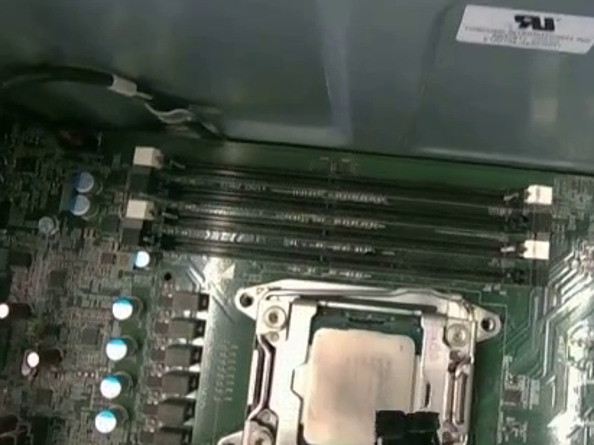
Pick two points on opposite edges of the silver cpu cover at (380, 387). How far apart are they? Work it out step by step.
Actual size ≈ 8.3 cm
Endpoints: (251, 371), (470, 399)
Size in the image = √((470 - 251)² + (399 - 371)²) = 221 px
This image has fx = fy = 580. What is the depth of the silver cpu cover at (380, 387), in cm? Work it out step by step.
Distance from the camera = focal length · actual size / size in the image = 580 · 8.3 / 221 = 21.8 cm
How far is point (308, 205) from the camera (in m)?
0.225
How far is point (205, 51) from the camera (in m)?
0.156
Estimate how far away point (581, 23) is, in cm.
11.8
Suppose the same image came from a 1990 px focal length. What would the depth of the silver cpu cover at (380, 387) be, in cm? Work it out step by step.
Distance from the camera = focal length · actual size / size in the image = 1990 · 8.3 / 221 = 74.7 cm
